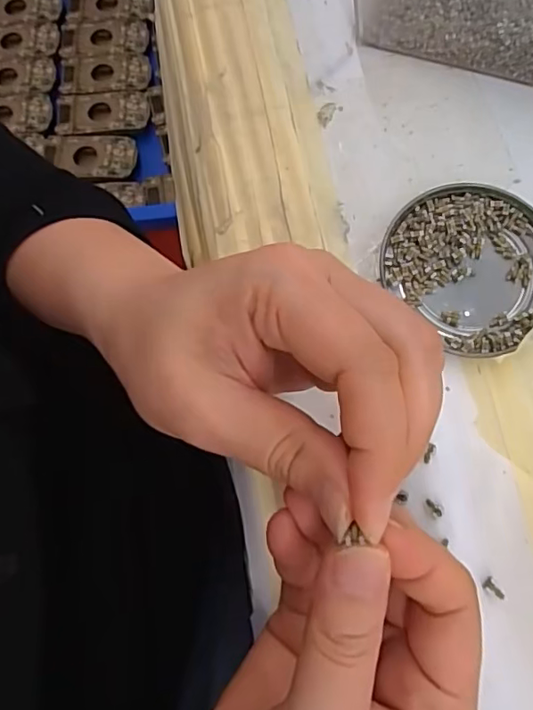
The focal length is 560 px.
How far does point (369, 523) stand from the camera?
0.146 meters

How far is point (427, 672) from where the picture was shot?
0.174 metres

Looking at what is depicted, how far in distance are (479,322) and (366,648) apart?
0.452 ft

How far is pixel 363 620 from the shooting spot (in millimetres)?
155

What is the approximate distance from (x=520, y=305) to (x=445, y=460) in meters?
0.075

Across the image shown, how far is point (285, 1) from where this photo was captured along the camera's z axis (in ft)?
0.943

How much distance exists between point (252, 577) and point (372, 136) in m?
0.205

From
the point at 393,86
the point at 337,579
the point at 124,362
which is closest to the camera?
the point at 337,579

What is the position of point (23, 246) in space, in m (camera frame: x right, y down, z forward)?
(-0.098, -0.049, 0.245)

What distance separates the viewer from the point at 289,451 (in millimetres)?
162

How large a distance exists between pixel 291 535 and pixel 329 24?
0.256 metres

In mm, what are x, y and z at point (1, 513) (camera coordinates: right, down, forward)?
(-87, 50, 219)

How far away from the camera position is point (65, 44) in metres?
0.634

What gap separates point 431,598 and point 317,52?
0.842 ft

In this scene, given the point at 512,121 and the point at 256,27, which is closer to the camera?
the point at 512,121

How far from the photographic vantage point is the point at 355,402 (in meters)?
0.144

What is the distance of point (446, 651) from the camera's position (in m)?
0.171

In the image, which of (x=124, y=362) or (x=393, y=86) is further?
(x=393, y=86)

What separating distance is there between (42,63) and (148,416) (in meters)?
0.611

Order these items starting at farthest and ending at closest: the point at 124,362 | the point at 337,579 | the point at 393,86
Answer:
the point at 393,86
the point at 124,362
the point at 337,579

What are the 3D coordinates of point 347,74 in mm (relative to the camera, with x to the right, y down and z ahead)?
(44, -151, 273)

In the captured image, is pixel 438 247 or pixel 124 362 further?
pixel 438 247

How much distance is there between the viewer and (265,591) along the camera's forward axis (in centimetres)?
24.1
